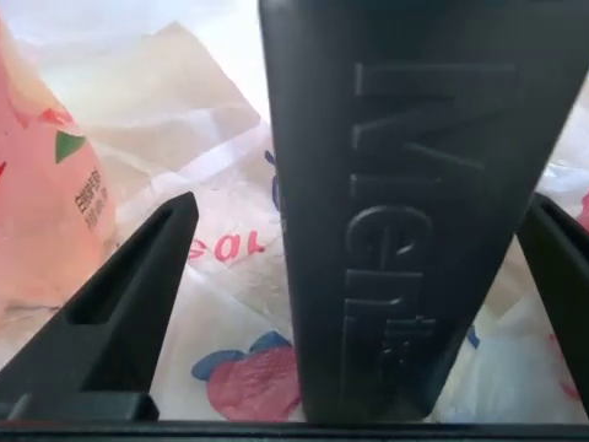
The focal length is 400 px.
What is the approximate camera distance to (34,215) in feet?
0.395

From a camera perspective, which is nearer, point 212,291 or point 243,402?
point 243,402

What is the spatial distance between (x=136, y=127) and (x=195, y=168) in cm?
4.7

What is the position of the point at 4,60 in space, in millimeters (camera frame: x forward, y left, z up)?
(110, 74, 41)

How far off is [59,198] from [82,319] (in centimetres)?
5.8

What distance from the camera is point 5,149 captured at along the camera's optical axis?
0.360 feet

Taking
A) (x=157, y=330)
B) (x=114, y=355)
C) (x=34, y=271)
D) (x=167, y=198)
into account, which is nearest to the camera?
(x=114, y=355)

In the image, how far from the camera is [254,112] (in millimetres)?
203

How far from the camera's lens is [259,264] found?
0.499ft

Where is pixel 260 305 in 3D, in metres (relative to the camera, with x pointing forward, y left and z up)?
(0.140, 0.011, -0.029)

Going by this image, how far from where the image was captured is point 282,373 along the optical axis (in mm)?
122

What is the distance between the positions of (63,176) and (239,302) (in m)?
0.067

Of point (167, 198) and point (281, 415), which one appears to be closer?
point (281, 415)

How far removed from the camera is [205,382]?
0.122m

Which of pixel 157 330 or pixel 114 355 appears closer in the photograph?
pixel 114 355

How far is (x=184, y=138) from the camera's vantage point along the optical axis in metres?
0.204

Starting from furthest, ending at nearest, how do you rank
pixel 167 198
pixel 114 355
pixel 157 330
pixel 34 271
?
pixel 167 198 → pixel 34 271 → pixel 157 330 → pixel 114 355

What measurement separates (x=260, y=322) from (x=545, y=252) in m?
0.088

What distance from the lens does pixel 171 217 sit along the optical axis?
0.111 meters

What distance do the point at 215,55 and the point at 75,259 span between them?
0.130 meters

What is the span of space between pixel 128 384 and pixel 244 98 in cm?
15.7

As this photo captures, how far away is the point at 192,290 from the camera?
146 millimetres

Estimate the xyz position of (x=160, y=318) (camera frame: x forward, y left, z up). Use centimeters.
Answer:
(9.9, 3.2, -2.3)
